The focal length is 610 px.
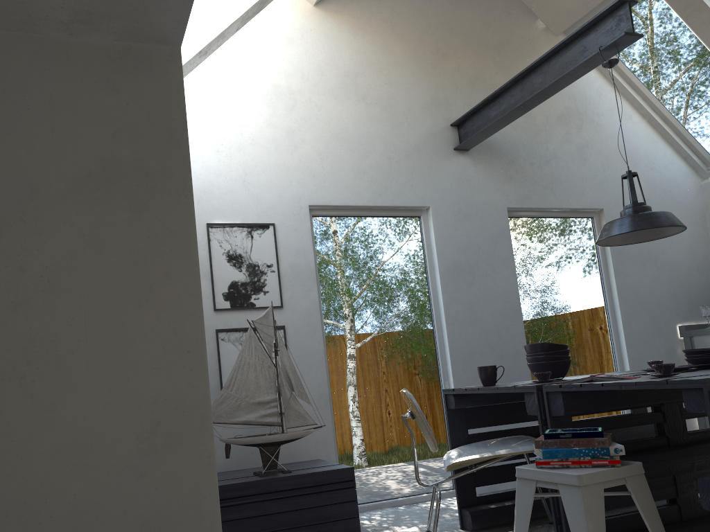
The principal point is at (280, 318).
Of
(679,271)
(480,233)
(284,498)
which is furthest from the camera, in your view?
(679,271)

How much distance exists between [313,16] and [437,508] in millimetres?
3522

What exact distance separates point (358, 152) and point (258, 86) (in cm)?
84

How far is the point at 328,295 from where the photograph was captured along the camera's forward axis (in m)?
4.29

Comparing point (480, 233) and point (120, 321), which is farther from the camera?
point (480, 233)

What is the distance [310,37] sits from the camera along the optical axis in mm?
4427

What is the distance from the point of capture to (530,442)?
303 cm

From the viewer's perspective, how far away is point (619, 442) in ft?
9.35

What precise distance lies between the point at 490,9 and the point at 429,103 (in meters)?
1.11

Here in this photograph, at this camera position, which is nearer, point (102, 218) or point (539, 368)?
point (102, 218)

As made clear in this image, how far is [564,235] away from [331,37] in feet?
8.07

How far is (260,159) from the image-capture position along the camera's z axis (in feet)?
13.7

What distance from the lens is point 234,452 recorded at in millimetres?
3837

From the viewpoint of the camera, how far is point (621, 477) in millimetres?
2180

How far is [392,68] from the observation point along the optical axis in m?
4.61

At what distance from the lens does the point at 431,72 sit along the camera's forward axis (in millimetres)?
4722

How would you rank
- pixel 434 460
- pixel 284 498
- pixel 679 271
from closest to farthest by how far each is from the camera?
pixel 284 498 < pixel 434 460 < pixel 679 271

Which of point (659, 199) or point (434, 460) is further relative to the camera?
point (659, 199)

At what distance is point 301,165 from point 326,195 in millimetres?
270

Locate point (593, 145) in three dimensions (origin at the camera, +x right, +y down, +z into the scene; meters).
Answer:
(2.68, -1.46, 5.14)

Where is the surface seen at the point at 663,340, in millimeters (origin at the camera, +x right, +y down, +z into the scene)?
(3212, 191, 5088)

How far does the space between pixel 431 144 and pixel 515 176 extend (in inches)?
30.5

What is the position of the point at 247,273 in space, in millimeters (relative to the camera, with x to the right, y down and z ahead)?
(-215, -295, 4018)
